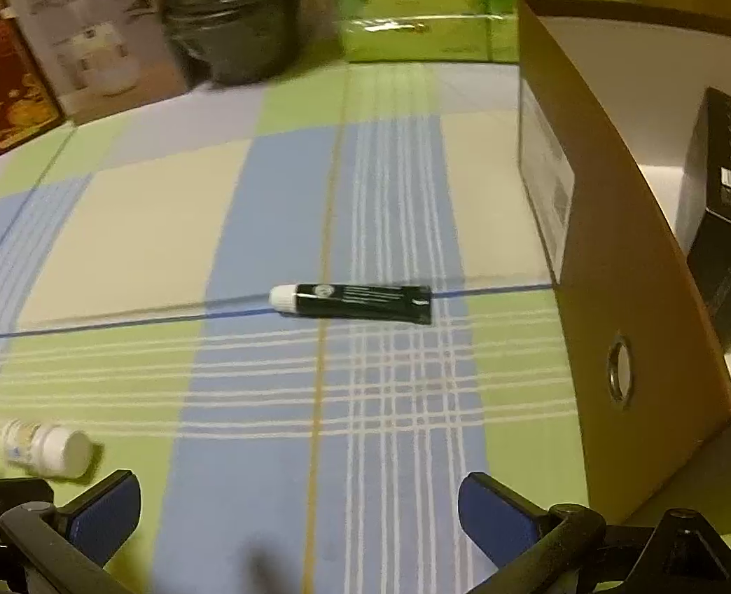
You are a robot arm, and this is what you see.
The range from the camera to the point at (684, 285) is 11.4 cm.
The actual distance between the point at (13, 337) and the point at (195, 67) is close to 32.4 cm.
Relative to the camera, the point at (217, 29) sits at a depth of 39.7 cm.
The point at (167, 212) and the point at (217, 29) sit about 17.8 cm from each other.
The vector from the point at (684, 285) to the point at (562, 218) has a length of 12.2 cm.
Seen from the camera, the point at (167, 212) lies at a depth of 35.2 cm.
The point at (562, 218) appears at a camera distance of 23.1 cm.
The estimated depth of the point at (13, 337) from the camera is 29.8 cm.
